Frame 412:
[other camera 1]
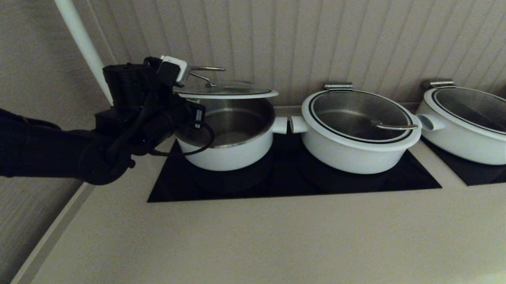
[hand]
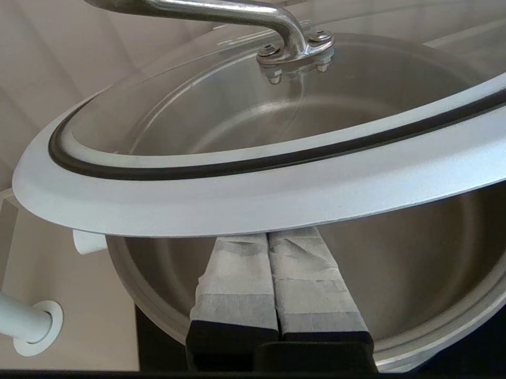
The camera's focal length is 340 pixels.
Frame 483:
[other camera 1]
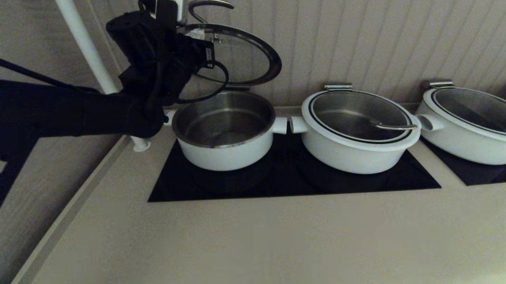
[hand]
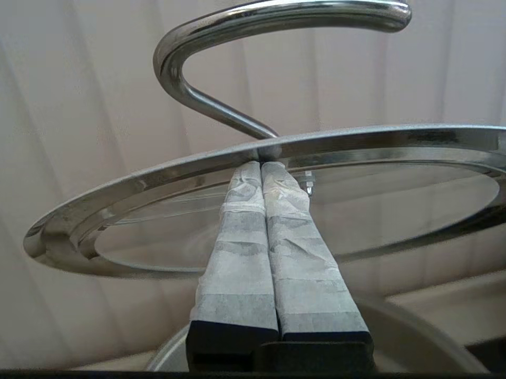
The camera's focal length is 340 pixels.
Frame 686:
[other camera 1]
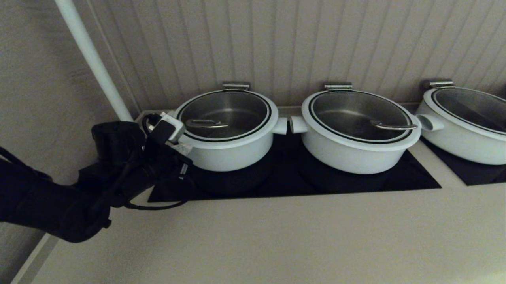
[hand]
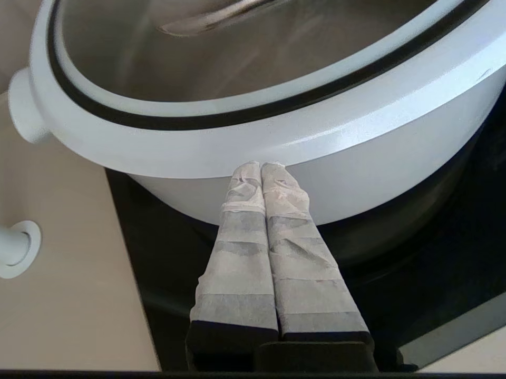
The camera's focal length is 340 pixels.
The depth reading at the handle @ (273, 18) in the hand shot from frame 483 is 12.6 centimeters.
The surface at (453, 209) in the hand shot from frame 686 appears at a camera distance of 22.3 centimeters.
